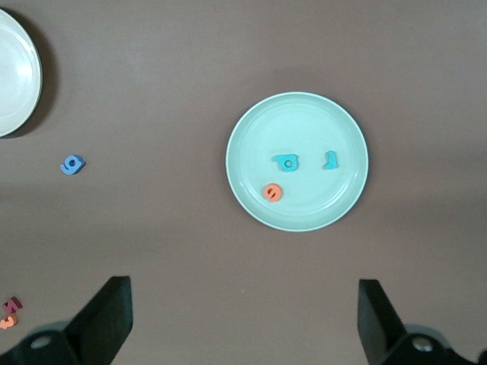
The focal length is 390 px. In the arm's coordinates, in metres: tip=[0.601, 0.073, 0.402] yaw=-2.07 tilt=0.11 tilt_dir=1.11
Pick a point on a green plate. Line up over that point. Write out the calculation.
Green plate: at (298, 162)
Spot straight below the gripper: (293, 155)
Offset right in the picture ≈ 0.008 m
Offset up in the picture ≈ -0.009 m
Picture right, in the arm's axes = (cos(yaw), sin(yaw)) = (cos(-2.07), sin(-2.07)) = (-0.479, -0.878)
Picture up, in the arm's axes = (-sin(yaw), cos(yaw)) = (0.878, -0.479)
Move = offset right · picture right + offset up · picture up = 0.008 · (-0.479, -0.878) + (-0.009) · (0.878, -0.479) = (-0.012, -0.003) m
New position = tip + move = (0.601, 0.073) + (-0.012, -0.003) = (0.589, 0.070) m
Distance to move = √((-0.012)² + (-0.003)²) = 0.012 m
Lined up to begin with (within 0.02 m)? 0.012 < 0.02, so yes
